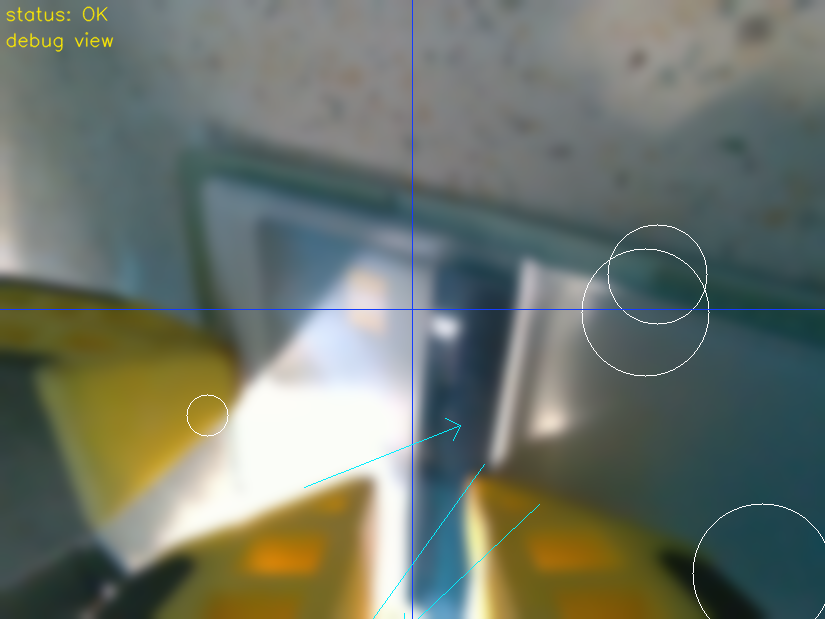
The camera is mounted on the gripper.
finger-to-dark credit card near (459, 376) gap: 2.6 cm
